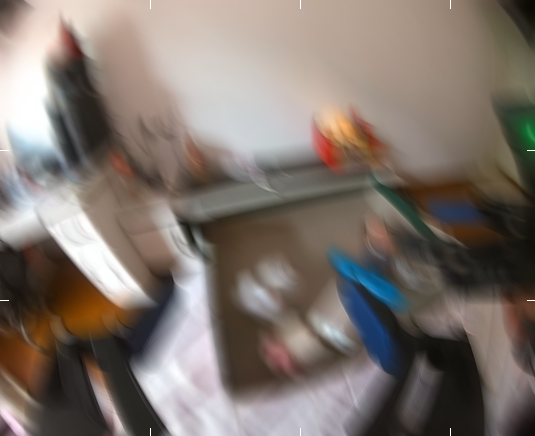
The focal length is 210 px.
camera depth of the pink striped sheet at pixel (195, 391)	15.5 cm
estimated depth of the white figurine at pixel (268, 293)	19.4 cm
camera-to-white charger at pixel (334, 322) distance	18.0 cm
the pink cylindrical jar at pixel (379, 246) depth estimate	23.6 cm
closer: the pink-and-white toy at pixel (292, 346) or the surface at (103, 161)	the pink-and-white toy at pixel (292, 346)
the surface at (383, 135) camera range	125.8 cm
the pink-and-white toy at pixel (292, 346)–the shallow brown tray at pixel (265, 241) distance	16.2 cm
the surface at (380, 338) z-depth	6.4 cm
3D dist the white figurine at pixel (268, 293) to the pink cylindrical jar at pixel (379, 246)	14.8 cm
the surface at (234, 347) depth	18.4 cm
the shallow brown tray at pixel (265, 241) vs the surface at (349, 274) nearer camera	the surface at (349, 274)
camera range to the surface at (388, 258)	22.9 cm
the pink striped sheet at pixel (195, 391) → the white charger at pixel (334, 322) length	15.8 cm
